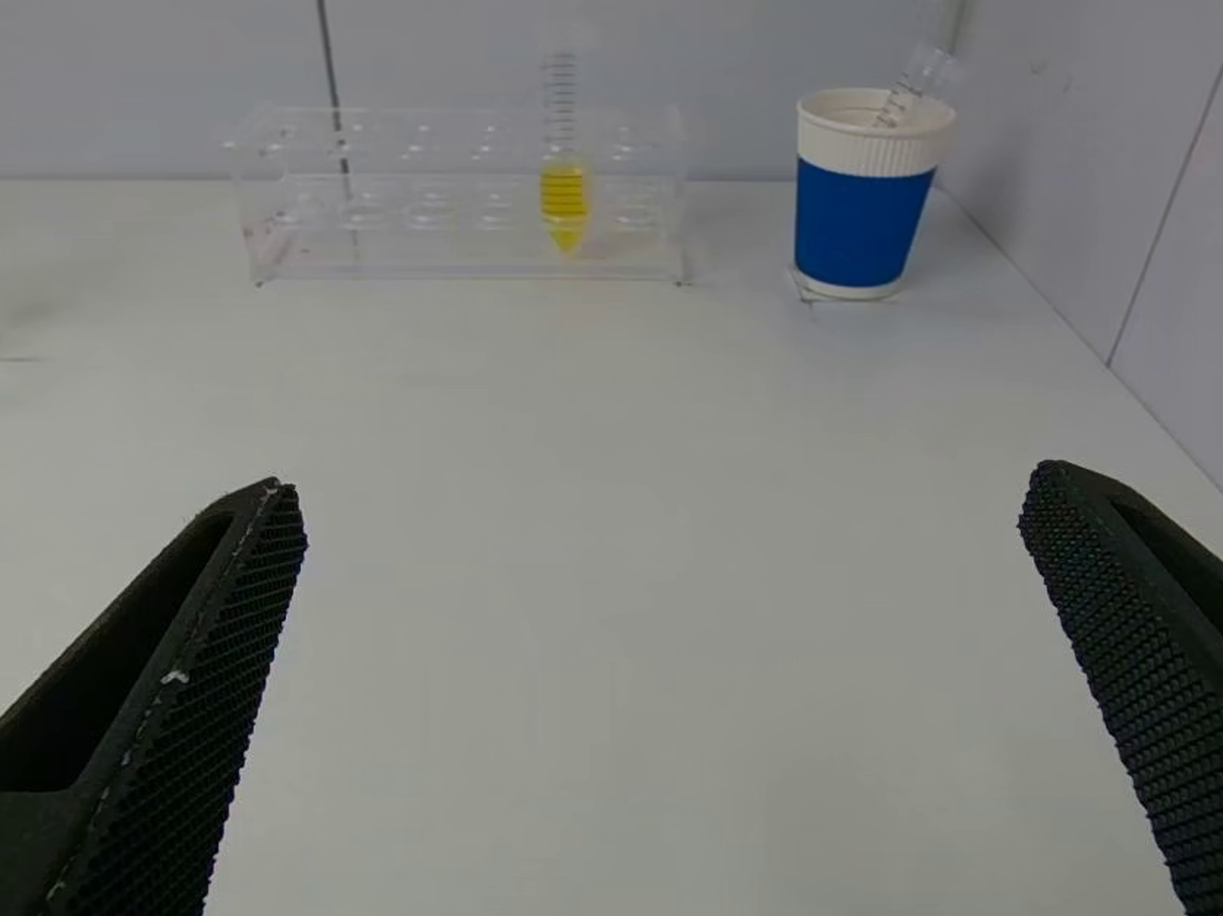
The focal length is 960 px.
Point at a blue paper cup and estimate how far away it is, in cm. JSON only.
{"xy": [865, 163], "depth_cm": 45.7}
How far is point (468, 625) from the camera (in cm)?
31.3
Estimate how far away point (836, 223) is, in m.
0.483
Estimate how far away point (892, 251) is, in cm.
49.2
